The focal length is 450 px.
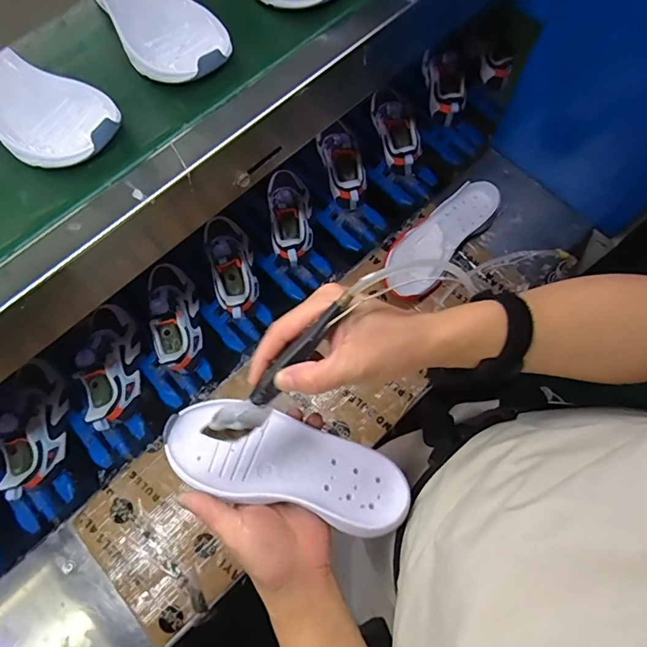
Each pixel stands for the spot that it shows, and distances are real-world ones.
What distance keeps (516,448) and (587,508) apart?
10.7 centimetres

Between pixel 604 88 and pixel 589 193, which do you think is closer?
pixel 604 88

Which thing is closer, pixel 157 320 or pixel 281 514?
pixel 281 514

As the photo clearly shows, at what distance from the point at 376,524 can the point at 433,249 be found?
0.474m

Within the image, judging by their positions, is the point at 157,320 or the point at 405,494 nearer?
the point at 405,494

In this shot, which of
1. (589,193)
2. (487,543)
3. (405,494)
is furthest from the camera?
(589,193)

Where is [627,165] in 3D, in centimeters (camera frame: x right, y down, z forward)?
(49.9, -26.0, 74.2)

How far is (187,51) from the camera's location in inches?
16.49

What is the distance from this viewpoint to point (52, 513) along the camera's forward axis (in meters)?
0.680

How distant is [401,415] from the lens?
2.228 feet

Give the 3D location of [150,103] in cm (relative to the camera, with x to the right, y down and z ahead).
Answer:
(-16.2, -20.5, 42.2)

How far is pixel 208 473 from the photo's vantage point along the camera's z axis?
385mm

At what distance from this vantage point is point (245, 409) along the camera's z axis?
1.109ft

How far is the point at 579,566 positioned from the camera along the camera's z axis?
0.709 ft

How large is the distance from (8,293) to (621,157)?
2.839ft

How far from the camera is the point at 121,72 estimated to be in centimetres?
42.7

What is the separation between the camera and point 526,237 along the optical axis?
745 mm

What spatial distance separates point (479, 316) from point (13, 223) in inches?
15.33

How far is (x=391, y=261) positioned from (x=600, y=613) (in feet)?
1.915

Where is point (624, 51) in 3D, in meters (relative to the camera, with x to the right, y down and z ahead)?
(0.366, -0.330, 0.548)

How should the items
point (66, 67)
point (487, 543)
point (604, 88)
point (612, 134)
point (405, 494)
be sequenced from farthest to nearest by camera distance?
point (612, 134), point (604, 88), point (66, 67), point (405, 494), point (487, 543)

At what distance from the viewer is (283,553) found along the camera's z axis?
0.365 metres

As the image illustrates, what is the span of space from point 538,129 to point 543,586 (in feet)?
2.540
